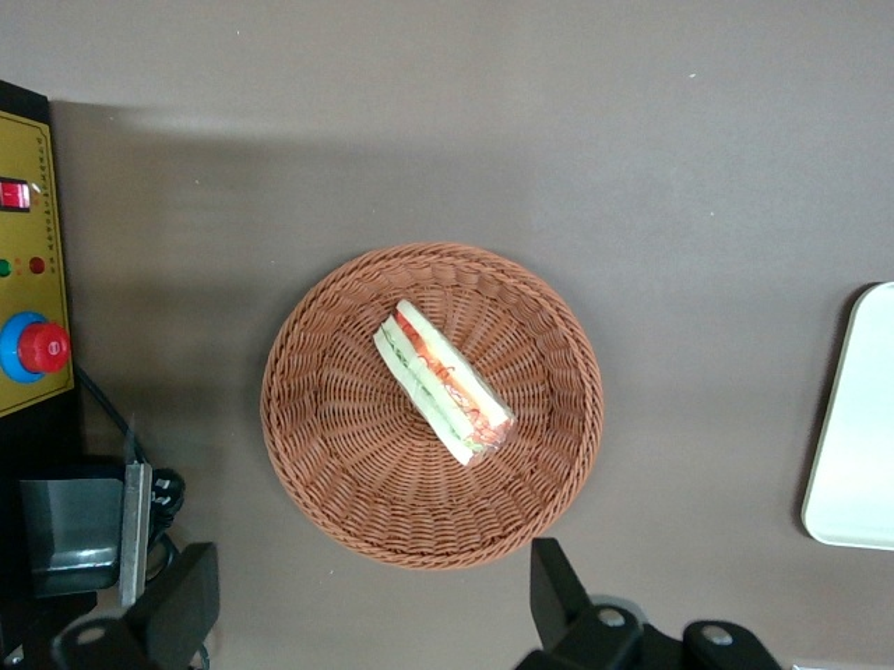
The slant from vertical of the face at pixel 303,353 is 29 degrees.
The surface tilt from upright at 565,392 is 29 degrees.
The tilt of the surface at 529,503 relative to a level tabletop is 54 degrees.
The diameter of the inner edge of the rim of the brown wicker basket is 11 in.
